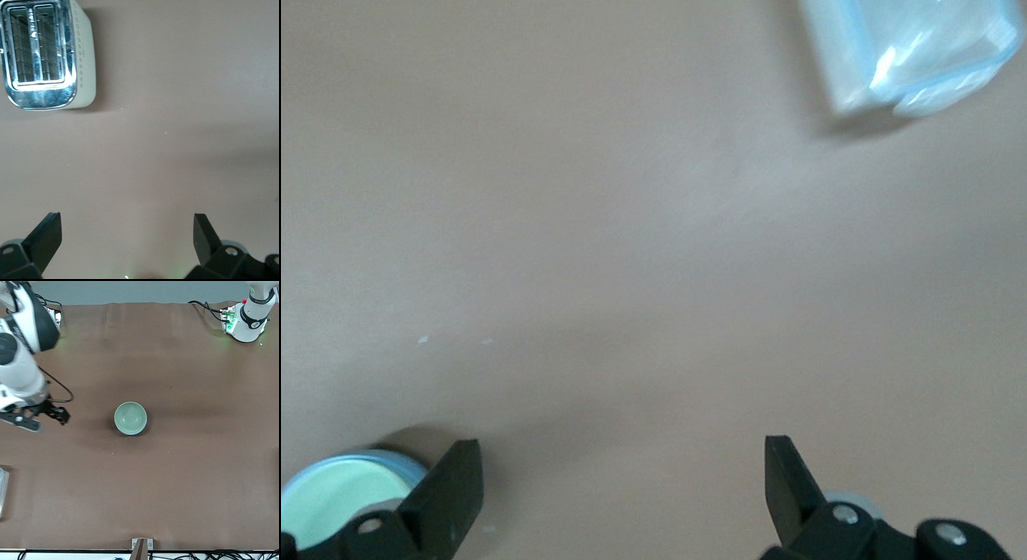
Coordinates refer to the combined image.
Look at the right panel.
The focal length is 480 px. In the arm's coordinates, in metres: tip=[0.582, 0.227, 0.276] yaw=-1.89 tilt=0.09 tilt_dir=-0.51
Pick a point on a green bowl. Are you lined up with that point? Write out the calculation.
Green bowl: pixel (326, 499)
Spot straight below the gripper: (636, 329)
Offset right in the picture ≈ -0.257 m
Offset up in the picture ≈ -0.130 m
Picture right, in the arm's axes = (cos(yaw), sin(yaw)) = (cos(-1.89), sin(-1.89)) = (-0.314, -0.949)
Picture up, in the arm's axes = (-sin(yaw), cos(yaw)) = (0.949, -0.314)
Move = offset right × picture right + offset up × picture up = -0.257 × (-0.314, -0.949) + (-0.130) × (0.949, -0.314) = (-0.043, 0.285) m
Target = tip + move = (0.582, 0.227) + (-0.043, 0.285) = (0.539, 0.512) m
Distance to move = √((-0.043)² + 0.285²) = 0.288 m
Lined up (within 0.02 m)? 0.288 ≥ 0.02, so no
